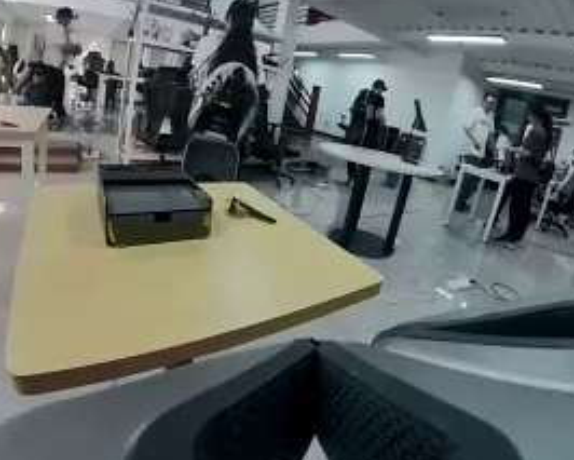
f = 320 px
### farther from camera: point [514, 165] or point [559, 197]?
Point [559, 197].

### distance camera point [298, 286]
107 centimeters.

### Depth reading at point [477, 283]?
432 centimeters.

### which of point [342, 290] and point [406, 251] does the camera see from farther away
Point [406, 251].

### the depth at point [523, 5]?
501 centimeters.

